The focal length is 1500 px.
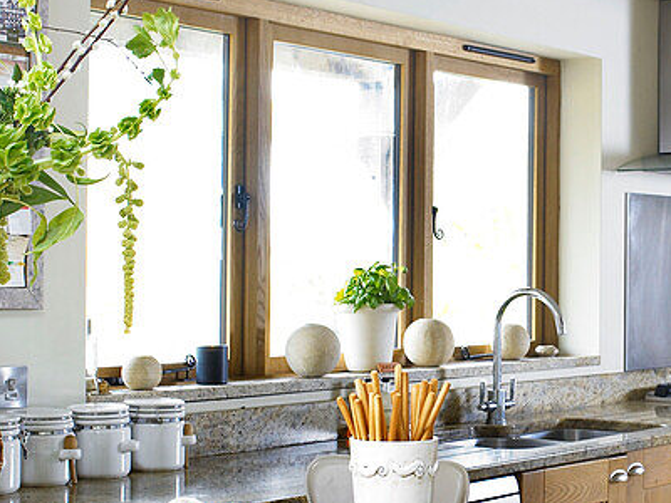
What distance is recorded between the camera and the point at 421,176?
4.66 m

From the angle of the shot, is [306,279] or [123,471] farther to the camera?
[306,279]

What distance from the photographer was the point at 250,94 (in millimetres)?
4103

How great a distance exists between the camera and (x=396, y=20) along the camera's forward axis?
174 inches

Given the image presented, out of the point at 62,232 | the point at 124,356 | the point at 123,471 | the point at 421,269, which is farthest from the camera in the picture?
the point at 421,269

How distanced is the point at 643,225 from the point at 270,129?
5.38 ft

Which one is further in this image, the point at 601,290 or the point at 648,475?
the point at 601,290

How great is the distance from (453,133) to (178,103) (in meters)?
1.16

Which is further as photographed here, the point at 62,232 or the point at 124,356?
the point at 124,356

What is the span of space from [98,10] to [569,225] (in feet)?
6.53

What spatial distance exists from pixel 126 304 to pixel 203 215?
1629 mm

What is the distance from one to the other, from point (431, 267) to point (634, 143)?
3.35 ft

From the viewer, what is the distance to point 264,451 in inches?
152

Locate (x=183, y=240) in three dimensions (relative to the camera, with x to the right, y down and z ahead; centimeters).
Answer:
(-39, -3, 399)

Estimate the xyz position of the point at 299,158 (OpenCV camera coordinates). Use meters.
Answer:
(-0.10, -0.26, 4.32)

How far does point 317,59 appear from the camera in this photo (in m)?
4.38

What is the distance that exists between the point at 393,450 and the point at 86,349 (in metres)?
1.55

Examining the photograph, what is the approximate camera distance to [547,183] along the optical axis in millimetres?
5121

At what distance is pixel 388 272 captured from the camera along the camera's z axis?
4.24m

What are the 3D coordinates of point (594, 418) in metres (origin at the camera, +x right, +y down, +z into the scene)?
(0.79, 0.51, 4.54)

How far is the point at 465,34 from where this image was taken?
15.4 feet

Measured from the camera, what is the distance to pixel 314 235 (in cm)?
436

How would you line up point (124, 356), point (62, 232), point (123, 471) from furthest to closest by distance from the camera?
point (124, 356) → point (123, 471) → point (62, 232)
